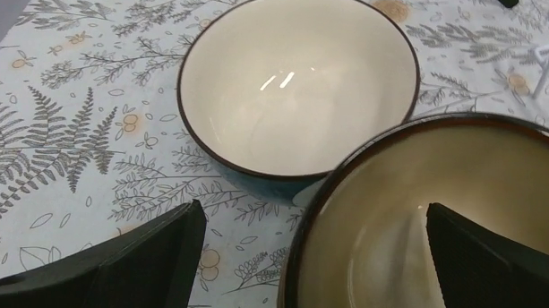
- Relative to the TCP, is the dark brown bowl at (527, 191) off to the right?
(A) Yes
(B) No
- A
